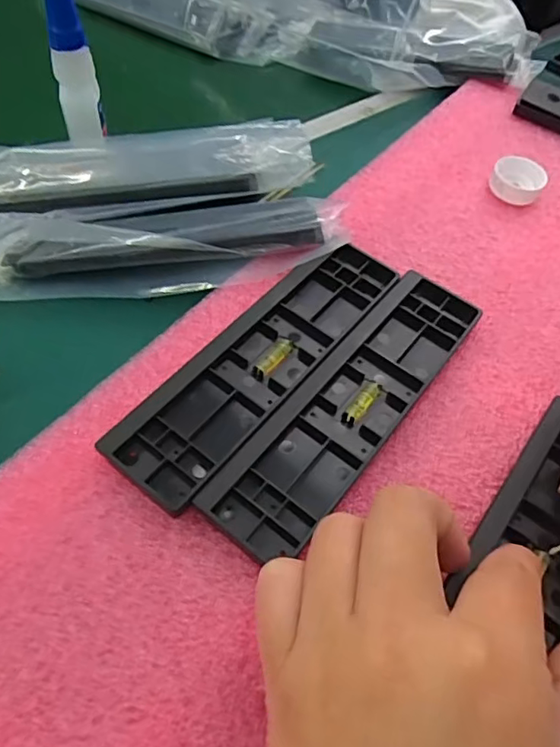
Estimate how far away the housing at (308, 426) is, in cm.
23.9
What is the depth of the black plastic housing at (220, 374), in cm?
24.7
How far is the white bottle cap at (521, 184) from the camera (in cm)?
33.3
